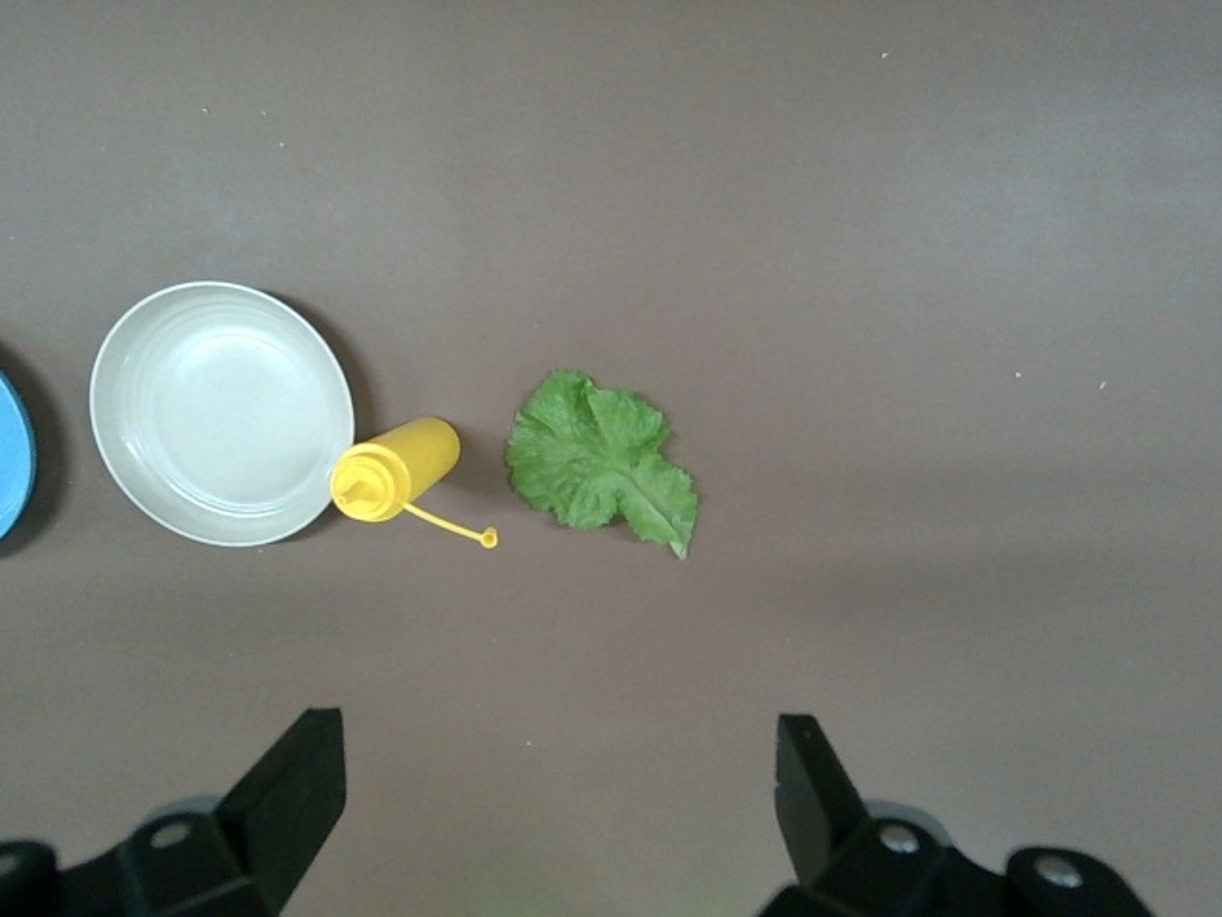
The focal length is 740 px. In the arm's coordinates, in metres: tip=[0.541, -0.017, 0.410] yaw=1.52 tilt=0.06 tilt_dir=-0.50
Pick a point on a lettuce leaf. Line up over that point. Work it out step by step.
Lettuce leaf: pixel (583, 457)
Spot straight below the gripper: (610, 451)
Error right in the picture ≈ -0.020 m
Error up in the picture ≈ -0.005 m
Picture right, in the arm's axes = (cos(yaw), sin(yaw)) = (cos(1.52), sin(1.52)) = (0.051, 0.999)
Picture up, in the arm's axes = (-sin(yaw), cos(yaw)) = (-0.999, 0.051)
Move = error right × picture right + error up × picture up = -0.020 × (0.051, 0.999) + (-0.005) × (-0.999, 0.051) = (0.004, -0.020) m
Goal = tip + move = (0.541, -0.017) + (0.004, -0.020) = (0.545, -0.037) m
Length of the move = √(0.004² + (-0.020)²) = 0.02040 m
Lined up to begin with (within 0.02 m)? 0.02040 ≥ 0.02, so no
